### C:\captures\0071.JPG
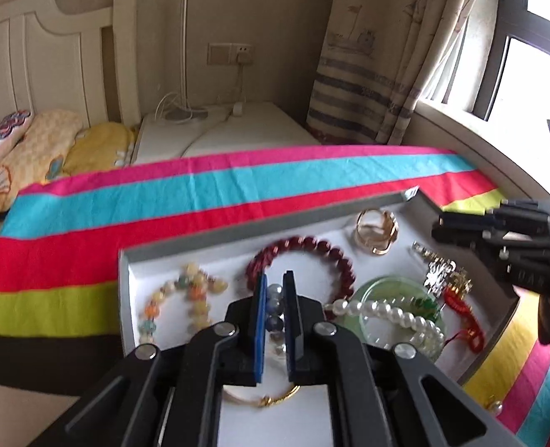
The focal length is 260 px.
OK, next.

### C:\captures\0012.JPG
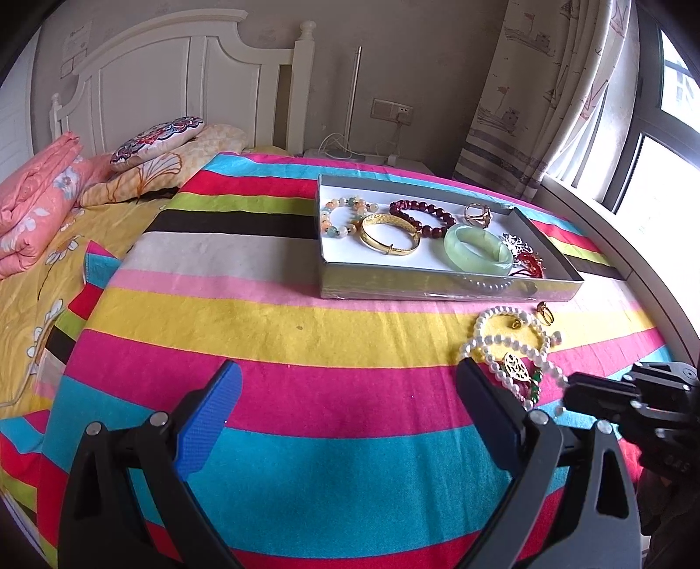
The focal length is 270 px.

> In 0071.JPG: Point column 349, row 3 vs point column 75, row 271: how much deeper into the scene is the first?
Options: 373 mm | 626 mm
373 mm
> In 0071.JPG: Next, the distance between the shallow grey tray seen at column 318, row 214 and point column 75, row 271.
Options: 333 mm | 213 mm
213 mm
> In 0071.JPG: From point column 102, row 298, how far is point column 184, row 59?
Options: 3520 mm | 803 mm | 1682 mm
803 mm
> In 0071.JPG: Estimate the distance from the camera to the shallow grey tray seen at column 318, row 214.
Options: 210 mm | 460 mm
210 mm
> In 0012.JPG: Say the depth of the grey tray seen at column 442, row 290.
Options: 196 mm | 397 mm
196 mm
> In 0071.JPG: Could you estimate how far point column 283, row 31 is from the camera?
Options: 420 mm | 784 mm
784 mm
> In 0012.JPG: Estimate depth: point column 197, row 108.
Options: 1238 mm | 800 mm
800 mm
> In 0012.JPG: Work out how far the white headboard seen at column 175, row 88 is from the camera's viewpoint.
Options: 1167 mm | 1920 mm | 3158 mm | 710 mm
710 mm
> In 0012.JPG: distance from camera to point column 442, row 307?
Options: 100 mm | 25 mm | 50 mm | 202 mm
202 mm
